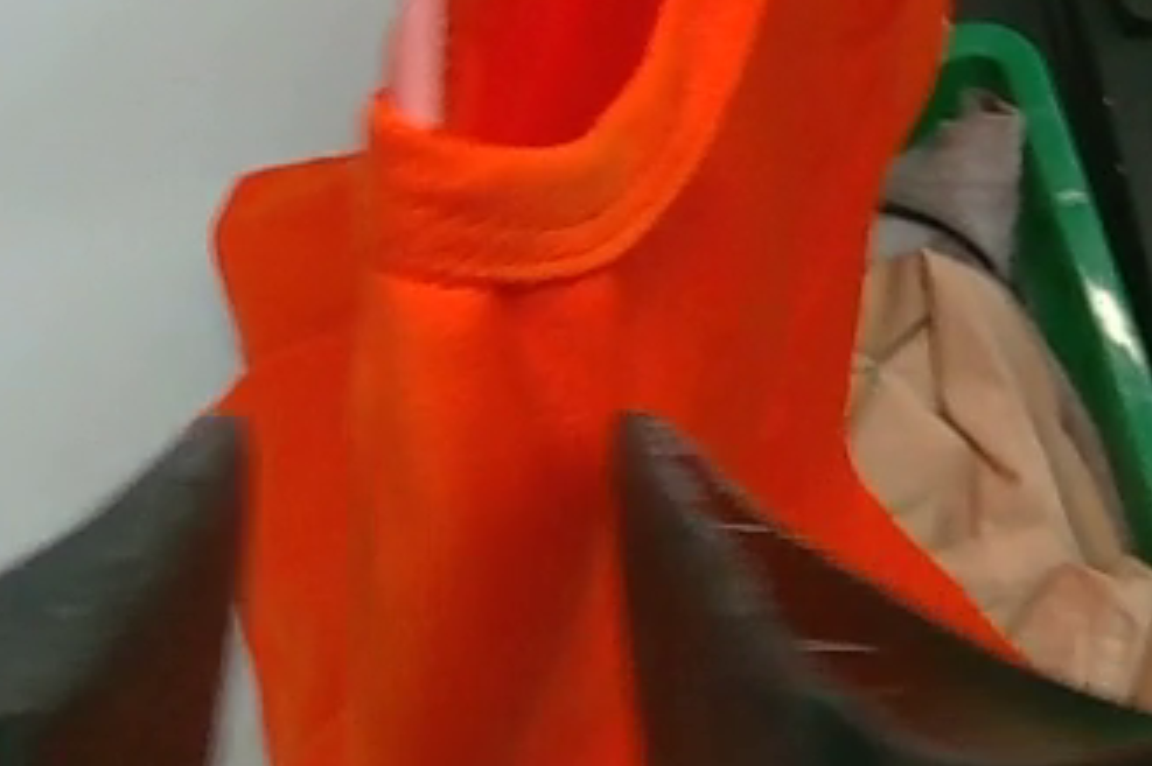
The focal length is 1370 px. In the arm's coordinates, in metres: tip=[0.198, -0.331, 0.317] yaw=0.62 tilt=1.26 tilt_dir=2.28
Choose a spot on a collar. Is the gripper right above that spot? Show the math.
Collar: pixel (519, 225)
Spot straight below the gripper: (425, 449)
Gap right in the picture ≈ 0.016 m
Gap up in the picture ≈ 0.018 m
Picture right, in the arm's axes = (cos(yaw), sin(yaw)) = (cos(0.62), sin(0.62)) = (0.814, 0.581)
Picture up, in the arm's axes = (-sin(yaw), cos(yaw)) = (-0.581, 0.814)
Move = gap right · picture right + gap up · picture up = 0.016 · (0.814, 0.581) + 0.018 · (-0.581, 0.814) = (0.003, 0.024) m
Target = tip + move = (0.198, -0.331) + (0.003, 0.024) = (0.201, -0.307) m
Distance to move = √(0.003² + 0.024²) = 0.024 m
Lined up (within 0.02 m)? 0.024 ≥ 0.02, so no
